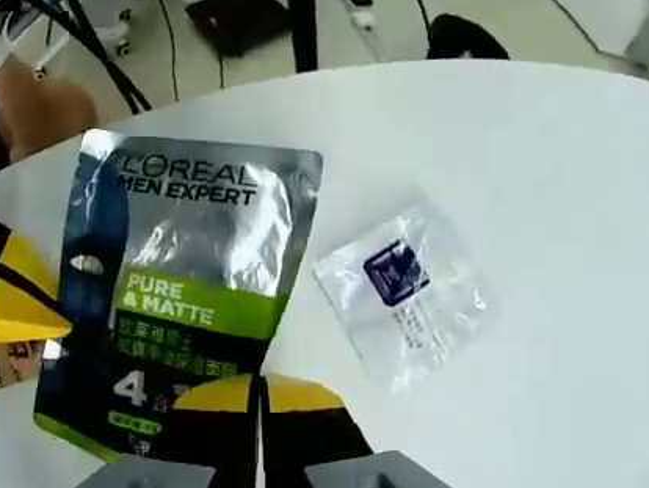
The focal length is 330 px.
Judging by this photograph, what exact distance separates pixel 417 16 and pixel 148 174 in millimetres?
1613

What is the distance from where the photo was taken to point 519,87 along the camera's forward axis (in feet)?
0.583

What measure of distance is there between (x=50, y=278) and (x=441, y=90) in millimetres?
229

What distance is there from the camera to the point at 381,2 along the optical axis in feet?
4.158

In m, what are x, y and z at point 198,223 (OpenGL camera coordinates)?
(-0.053, 0.009, -0.132)

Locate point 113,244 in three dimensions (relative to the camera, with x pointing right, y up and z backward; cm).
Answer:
(-9.3, -0.1, -12.7)

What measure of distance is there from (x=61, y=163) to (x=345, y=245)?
0.555 feet

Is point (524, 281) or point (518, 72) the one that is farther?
point (518, 72)

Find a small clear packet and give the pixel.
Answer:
(402, 294)

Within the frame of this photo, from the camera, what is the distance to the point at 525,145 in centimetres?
16.3

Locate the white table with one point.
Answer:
(571,253)

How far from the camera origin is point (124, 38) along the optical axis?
1.076 metres

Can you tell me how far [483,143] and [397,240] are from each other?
0.079m

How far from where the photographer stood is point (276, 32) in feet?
3.587

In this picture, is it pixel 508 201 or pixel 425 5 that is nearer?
pixel 508 201

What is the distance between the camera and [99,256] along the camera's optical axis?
125 mm

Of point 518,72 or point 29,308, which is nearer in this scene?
point 29,308

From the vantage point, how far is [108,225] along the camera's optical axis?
12.9 centimetres

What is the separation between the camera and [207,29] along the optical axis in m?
1.072
